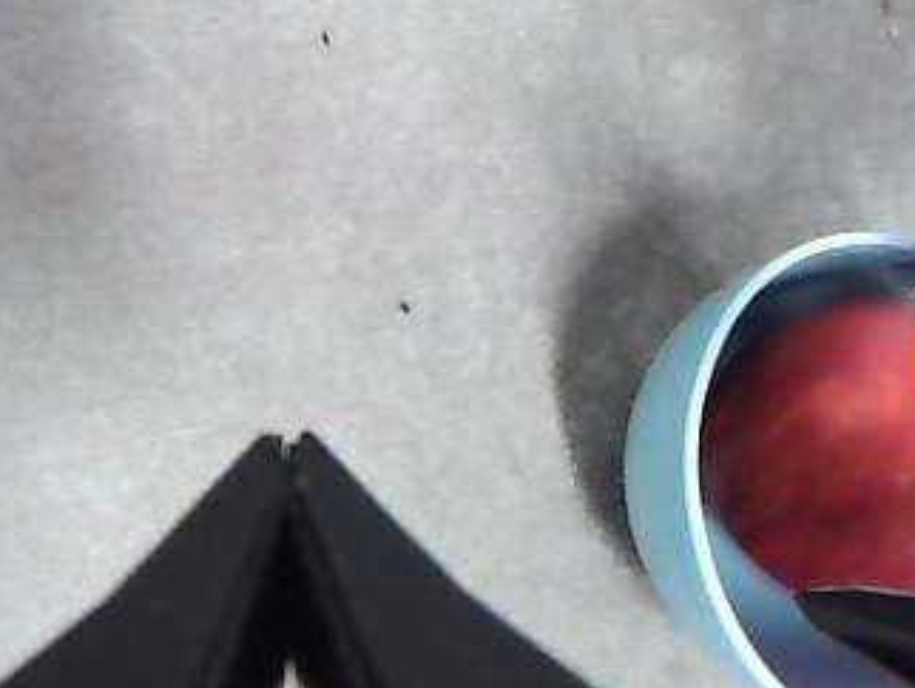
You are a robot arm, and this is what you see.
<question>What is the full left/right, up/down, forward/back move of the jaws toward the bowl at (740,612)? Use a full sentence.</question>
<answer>Relative to the jaws and in their own frame, the bowl is 0.108m to the right, 0.127m down and 0.152m forward.</answer>
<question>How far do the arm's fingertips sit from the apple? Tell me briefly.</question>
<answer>The apple sits 0.216m from the gripper's fingertips.</answer>
